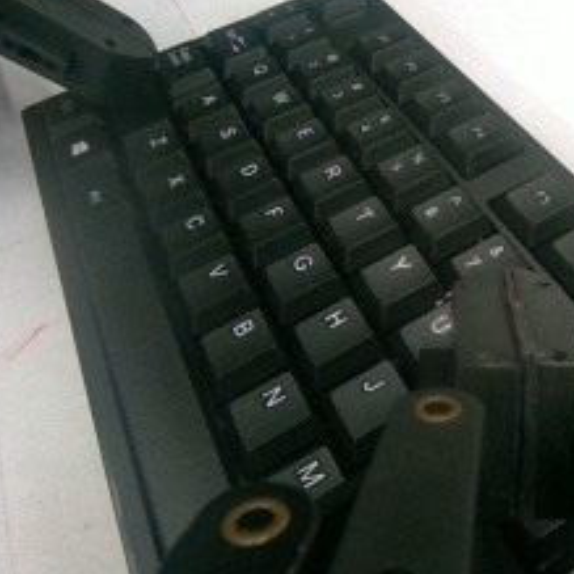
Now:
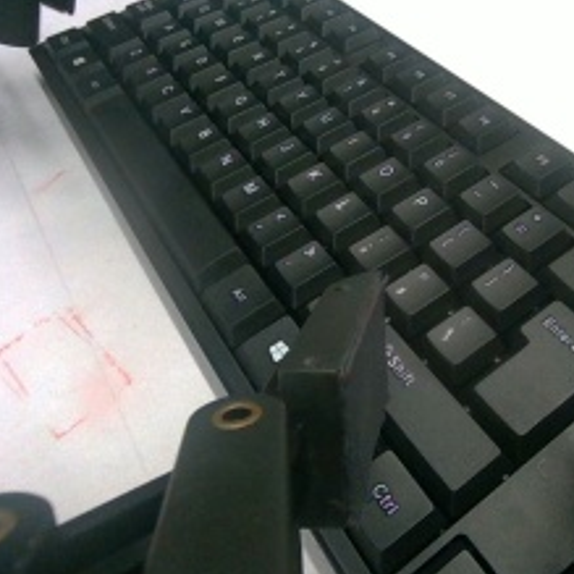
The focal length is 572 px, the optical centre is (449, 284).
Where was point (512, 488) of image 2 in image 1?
out of view
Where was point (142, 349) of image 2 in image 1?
out of view
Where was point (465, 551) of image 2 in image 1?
out of view
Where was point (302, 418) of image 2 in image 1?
on the gripper
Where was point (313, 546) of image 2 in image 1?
out of view
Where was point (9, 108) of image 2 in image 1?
out of view
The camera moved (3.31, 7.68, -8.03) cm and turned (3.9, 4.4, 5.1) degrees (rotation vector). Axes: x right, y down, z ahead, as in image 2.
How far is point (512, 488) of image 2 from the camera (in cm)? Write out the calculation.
Match in image 1: out of view, so can't triangulate
Depth ≈ 12.4 cm
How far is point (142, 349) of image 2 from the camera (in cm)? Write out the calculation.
Match in image 1: out of view, so can't triangulate
Depth ≈ 17.1 cm
